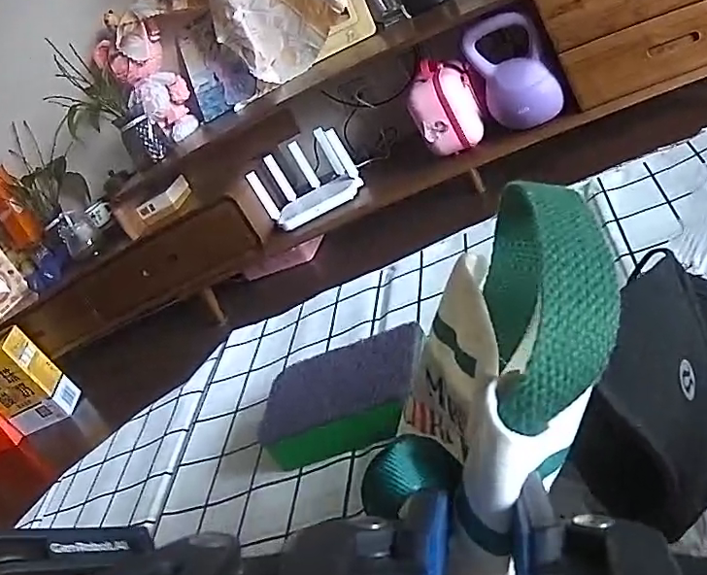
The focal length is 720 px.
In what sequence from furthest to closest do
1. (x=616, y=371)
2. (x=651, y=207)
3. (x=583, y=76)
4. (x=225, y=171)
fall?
(x=225, y=171) > (x=583, y=76) > (x=651, y=207) > (x=616, y=371)

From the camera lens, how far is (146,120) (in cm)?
187.2

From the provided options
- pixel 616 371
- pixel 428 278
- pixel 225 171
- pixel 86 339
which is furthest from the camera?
pixel 86 339

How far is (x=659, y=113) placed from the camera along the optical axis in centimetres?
165.6

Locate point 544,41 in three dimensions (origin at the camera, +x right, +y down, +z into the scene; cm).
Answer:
(41.1, -55.8, 152.2)

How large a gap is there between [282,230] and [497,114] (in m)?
0.640

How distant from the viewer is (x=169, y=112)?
6.443 feet

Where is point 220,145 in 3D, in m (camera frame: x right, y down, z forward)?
(-0.357, -0.374, 1.878)

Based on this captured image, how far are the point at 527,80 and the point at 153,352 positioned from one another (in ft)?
4.357

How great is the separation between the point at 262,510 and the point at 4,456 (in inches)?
85.31

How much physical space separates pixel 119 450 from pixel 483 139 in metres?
1.285

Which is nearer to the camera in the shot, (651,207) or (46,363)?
(651,207)

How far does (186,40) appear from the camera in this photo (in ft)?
6.265

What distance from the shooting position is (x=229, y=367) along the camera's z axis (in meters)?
0.606

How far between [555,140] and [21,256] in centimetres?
171.0

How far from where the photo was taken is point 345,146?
6.257ft

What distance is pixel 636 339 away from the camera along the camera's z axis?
21.7 cm

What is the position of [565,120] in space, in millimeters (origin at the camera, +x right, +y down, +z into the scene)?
(470, -382, 1563)

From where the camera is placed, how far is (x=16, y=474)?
2049 millimetres

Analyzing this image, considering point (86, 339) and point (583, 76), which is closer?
point (583, 76)

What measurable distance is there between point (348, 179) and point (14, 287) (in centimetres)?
117.5

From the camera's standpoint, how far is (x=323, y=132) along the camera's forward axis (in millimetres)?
1860
